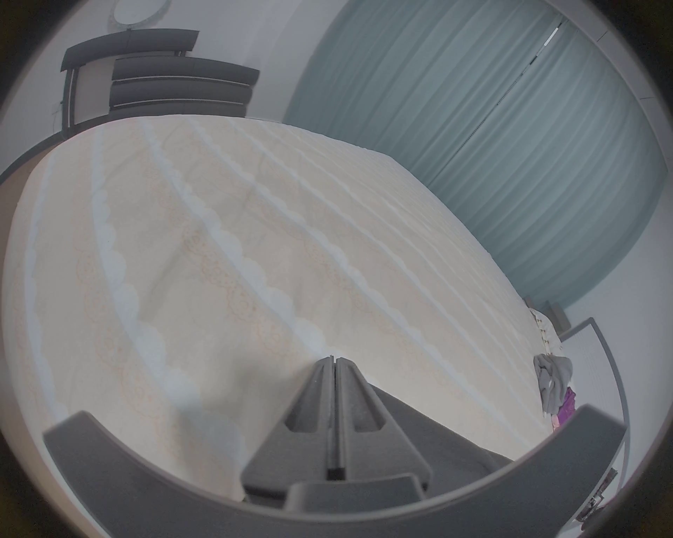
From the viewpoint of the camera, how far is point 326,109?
1.341m

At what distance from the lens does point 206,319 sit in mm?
88

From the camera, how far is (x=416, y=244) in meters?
0.301

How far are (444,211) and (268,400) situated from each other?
2.976ft

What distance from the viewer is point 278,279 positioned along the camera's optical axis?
0.424 feet

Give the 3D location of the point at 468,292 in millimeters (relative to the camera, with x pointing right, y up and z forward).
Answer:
(260, -47, 308)

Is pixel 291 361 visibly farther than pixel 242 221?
No

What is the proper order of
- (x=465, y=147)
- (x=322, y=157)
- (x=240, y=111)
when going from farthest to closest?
(x=240, y=111)
(x=465, y=147)
(x=322, y=157)

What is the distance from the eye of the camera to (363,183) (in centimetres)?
35.7

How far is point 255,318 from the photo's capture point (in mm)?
104

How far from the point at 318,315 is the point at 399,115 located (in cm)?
161.9

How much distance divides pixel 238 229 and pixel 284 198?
0.250 ft

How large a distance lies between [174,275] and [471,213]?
1593mm

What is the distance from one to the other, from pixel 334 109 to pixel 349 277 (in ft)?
6.023

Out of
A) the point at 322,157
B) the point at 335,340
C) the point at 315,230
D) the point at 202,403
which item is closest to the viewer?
the point at 202,403

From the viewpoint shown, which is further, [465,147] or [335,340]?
[465,147]

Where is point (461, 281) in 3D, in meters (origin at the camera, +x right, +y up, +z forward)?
(0.252, -0.024, 0.322)

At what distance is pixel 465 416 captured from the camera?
13.1 centimetres

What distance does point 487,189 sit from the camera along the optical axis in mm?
1012

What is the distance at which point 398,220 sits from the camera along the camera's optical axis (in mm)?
323

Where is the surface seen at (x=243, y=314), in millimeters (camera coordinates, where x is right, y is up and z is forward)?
(-56, -27, 102)

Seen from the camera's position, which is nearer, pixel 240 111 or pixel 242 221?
pixel 242 221
